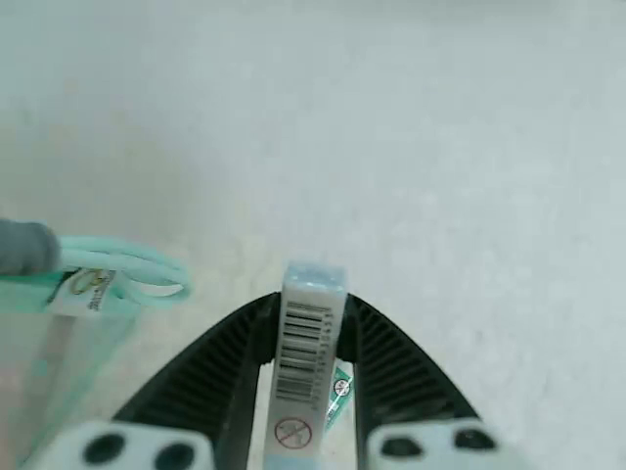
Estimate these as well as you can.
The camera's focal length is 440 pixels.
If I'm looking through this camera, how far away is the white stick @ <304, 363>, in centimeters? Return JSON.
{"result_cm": 12.8}
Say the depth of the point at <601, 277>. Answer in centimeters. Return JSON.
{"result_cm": 30.7}
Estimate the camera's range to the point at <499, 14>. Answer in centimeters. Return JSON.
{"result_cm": 33.3}
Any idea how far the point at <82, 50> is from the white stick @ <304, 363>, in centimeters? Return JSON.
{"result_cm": 31.0}
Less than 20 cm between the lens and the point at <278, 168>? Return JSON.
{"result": false}
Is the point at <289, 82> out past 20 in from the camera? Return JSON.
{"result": false}
